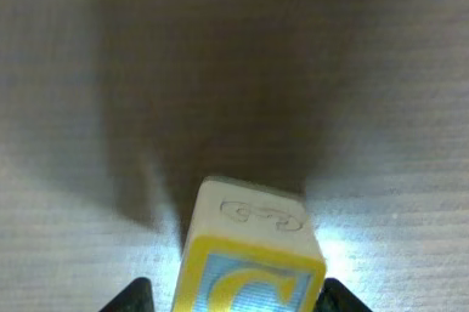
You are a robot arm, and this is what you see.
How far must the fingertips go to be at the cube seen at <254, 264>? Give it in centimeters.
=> The fingertips are 1.7 centimeters from the cube seen at <254, 264>.
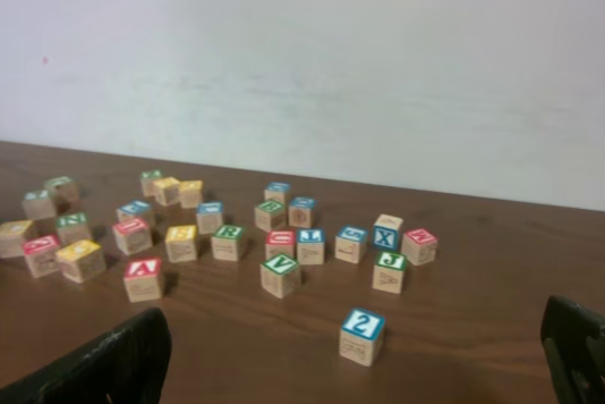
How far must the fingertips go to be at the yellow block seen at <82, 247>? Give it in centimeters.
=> The fingertips are 40.4 centimeters from the yellow block seen at <82, 247>.
